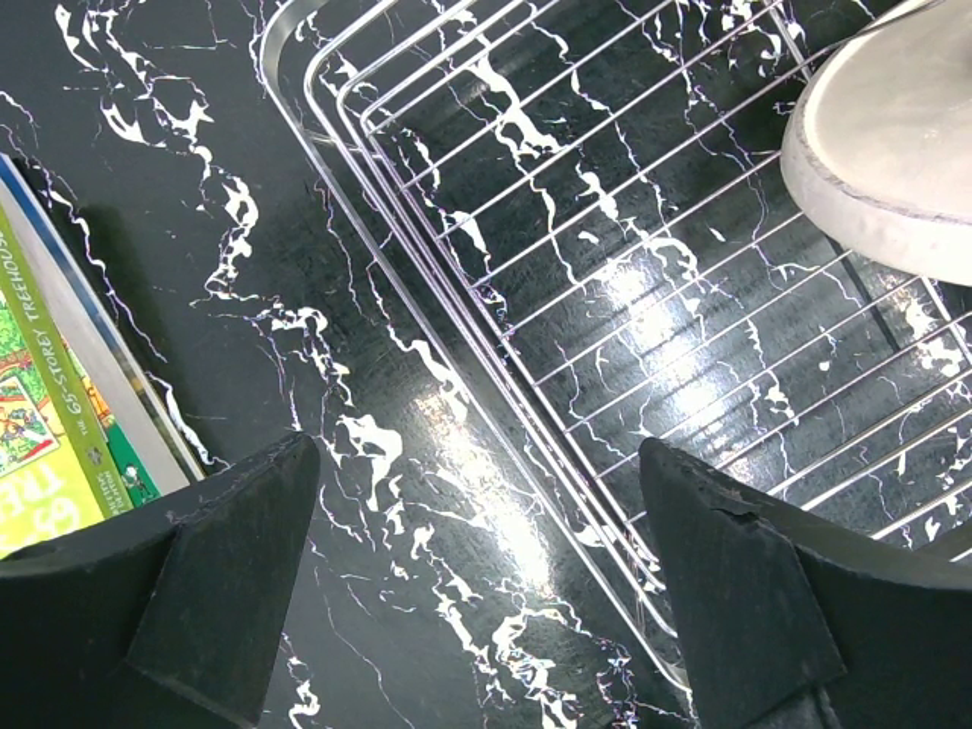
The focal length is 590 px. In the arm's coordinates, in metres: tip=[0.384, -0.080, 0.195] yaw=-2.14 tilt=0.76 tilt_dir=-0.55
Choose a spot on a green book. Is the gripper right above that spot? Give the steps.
Green book: at (55, 368)
Where the gripper would land: (489, 369)
Gap right in the picture ≈ -0.212 m
Gap up in the picture ≈ 0.003 m
Picture right, in the arm's axes = (cos(yaw), sin(yaw)) = (cos(-2.14), sin(-2.14)) = (-0.539, -0.842)
Picture up, in the arm's axes = (-sin(yaw), cos(yaw)) = (0.842, -0.539)
Move = gap right × picture right + gap up × picture up = -0.212 × (-0.539, -0.842) + 0.003 × (0.842, -0.539) = (0.117, 0.177) m
Target = tip + move = (0.384, -0.080) + (0.117, 0.177) = (0.501, 0.097) m
Distance to move = √(0.117² + 0.177²) = 0.212 m
Lined up (within 0.02 m)? 0.212 ≥ 0.02, so no
